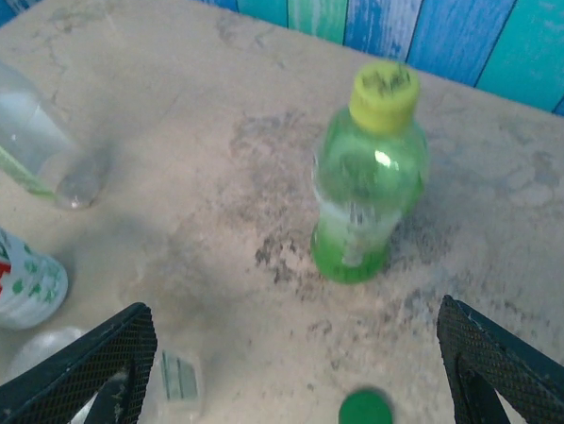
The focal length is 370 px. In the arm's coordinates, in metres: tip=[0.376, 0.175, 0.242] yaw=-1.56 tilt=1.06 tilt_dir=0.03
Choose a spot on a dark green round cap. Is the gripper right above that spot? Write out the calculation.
Dark green round cap: at (363, 407)
Spot straight below the gripper: (307, 397)
Error right in the image ≈ 0.042 m
Error up in the image ≈ -0.008 m
Image right, in the arm's axes = (cos(yaw), sin(yaw)) = (cos(-1.56), sin(-1.56)) = (0.011, -1.000)
Image up, in the arm's axes = (-sin(yaw), cos(yaw)) = (1.000, 0.011)
Move = error right × image right + error up × image up = 0.042 × (0.011, -1.000) + (-0.008) × (1.000, 0.011) = (-0.008, -0.042) m
Goal = tip + move = (0.376, 0.175) + (-0.008, -0.042) = (0.368, 0.133) m
Distance to move = √((-0.008)² + (-0.042)²) = 0.043 m
Lined up (within 0.02 m)? 0.043 ≥ 0.02, so no
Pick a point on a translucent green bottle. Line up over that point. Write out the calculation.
Translucent green bottle: at (370, 169)
Spot straight below the gripper: (307, 397)
Error right in the image ≈ 0.037 m
Error up in the image ≈ 0.092 m
Image right, in the arm's axes = (cos(yaw), sin(yaw)) = (cos(-1.56), sin(-1.56)) = (0.011, -1.000)
Image up, in the arm's axes = (-sin(yaw), cos(yaw)) = (1.000, 0.011)
Move = error right × image right + error up × image up = 0.037 × (0.011, -1.000) + 0.092 × (1.000, 0.011) = (0.092, -0.036) m
Goal = tip + move = (0.376, 0.175) + (0.092, -0.036) = (0.468, 0.139) m
Distance to move = √(0.092² + (-0.036)²) = 0.099 m
Lined up already (within 0.02 m)? 0.099 ≥ 0.02, so no
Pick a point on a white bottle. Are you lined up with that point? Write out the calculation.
White bottle: at (30, 147)
Spot straight below the gripper: (307, 397)
Error right in the image ≈ -0.237 m
Error up in the image ≈ 0.183 m
Image right, in the arm's axes = (cos(yaw), sin(yaw)) = (cos(-1.56), sin(-1.56)) = (0.011, -1.000)
Image up, in the arm's axes = (-sin(yaw), cos(yaw)) = (1.000, 0.011)
Move = error right × image right + error up × image up = -0.237 × (0.011, -1.000) + 0.183 × (1.000, 0.011) = (0.180, 0.239) m
Goal = tip + move = (0.376, 0.175) + (0.180, 0.239) = (0.556, 0.414) m
Distance to move = √(0.180² + 0.239²) = 0.299 m
Lined up (within 0.02 m)? 0.299 ≥ 0.02, so no
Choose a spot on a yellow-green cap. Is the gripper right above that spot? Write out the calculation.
Yellow-green cap: at (387, 86)
Spot straight below the gripper: (307, 397)
Error right in the image ≈ 0.040 m
Error up in the image ≈ 0.106 m
Image right, in the arm's axes = (cos(yaw), sin(yaw)) = (cos(-1.56), sin(-1.56)) = (0.011, -1.000)
Image up, in the arm's axes = (-sin(yaw), cos(yaw)) = (1.000, 0.011)
Move = error right × image right + error up × image up = 0.040 × (0.011, -1.000) + 0.106 × (1.000, 0.011) = (0.106, -0.039) m
Goal = tip + move = (0.376, 0.175) + (0.106, -0.039) = (0.482, 0.136) m
Distance to move = √(0.106² + (-0.039)²) = 0.113 m
Lined up (within 0.02 m)? 0.113 ≥ 0.02, so no
